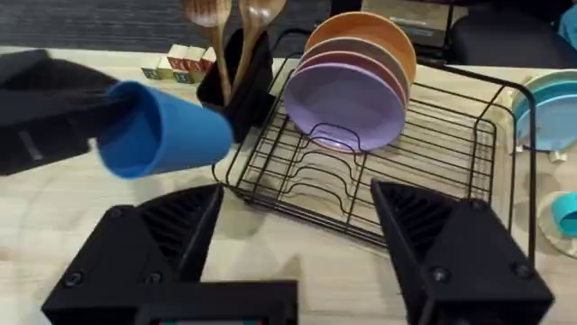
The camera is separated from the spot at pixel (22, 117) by 8 in.
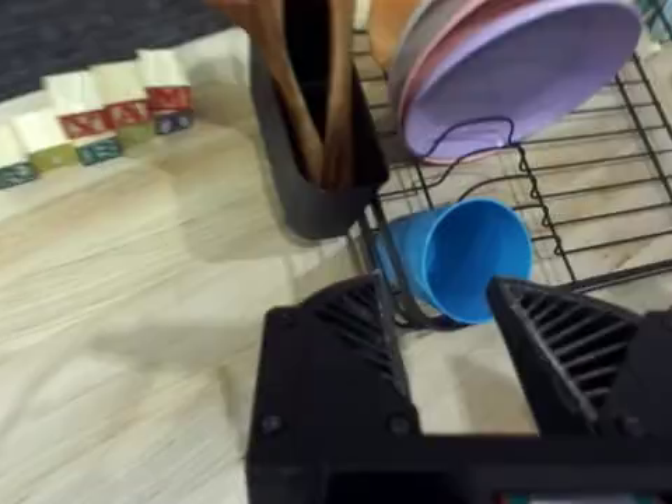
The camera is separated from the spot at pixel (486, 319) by 12 in.
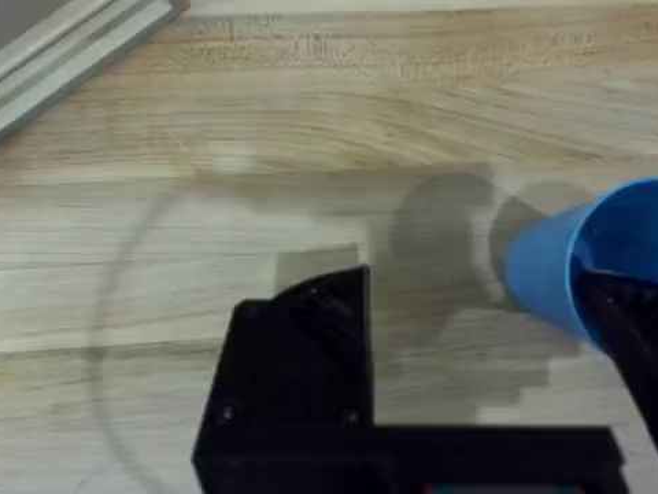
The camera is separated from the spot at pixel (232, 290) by 11 in.
